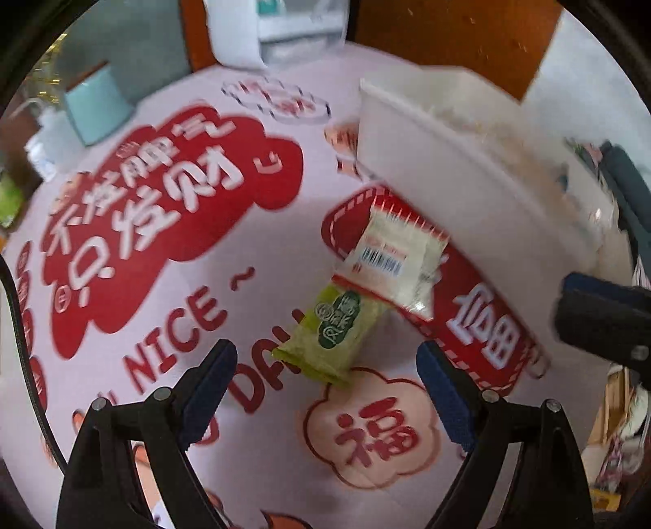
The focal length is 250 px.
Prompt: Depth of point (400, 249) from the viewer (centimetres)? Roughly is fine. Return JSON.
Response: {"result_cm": 16}

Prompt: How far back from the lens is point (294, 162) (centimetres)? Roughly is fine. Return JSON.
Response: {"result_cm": 22}

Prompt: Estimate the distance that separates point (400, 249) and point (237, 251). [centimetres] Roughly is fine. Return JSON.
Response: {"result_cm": 12}

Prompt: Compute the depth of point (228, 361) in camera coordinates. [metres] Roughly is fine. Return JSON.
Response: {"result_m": 0.10}

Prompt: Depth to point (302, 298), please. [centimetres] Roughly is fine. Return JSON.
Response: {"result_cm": 16}

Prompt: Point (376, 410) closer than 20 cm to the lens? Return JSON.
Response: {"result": true}

